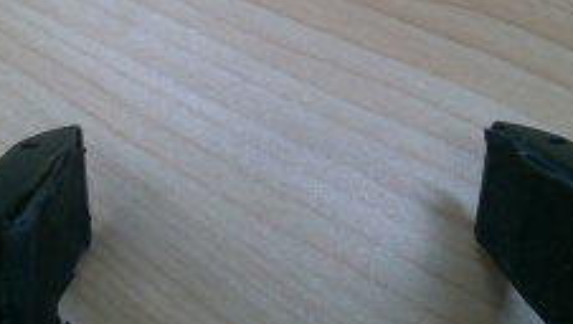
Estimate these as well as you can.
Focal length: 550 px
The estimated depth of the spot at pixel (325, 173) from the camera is 116 millimetres.
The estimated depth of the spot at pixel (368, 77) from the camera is 126 millimetres.
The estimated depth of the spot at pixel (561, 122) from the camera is 126 millimetres.
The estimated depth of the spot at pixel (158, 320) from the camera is 101 millimetres.
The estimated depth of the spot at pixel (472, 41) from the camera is 133 millimetres.
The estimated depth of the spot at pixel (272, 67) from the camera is 125 millimetres.
